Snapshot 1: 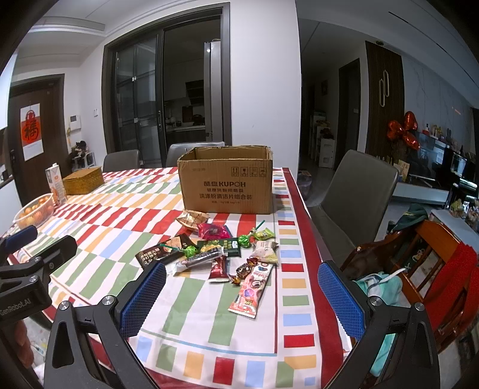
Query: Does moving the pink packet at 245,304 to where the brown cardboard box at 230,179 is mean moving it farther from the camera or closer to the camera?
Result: Farther.
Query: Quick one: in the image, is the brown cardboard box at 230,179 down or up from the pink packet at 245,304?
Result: Up.
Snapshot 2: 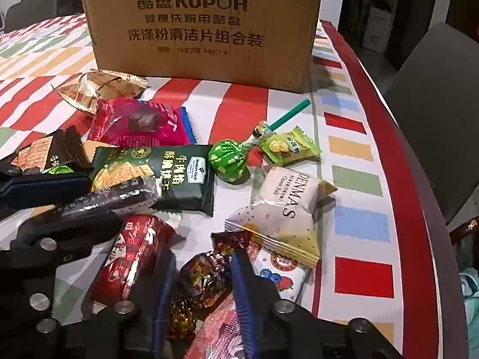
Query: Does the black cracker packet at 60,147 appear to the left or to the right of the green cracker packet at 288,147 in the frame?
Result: Left.
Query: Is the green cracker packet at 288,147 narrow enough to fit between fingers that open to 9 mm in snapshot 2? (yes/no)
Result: No.
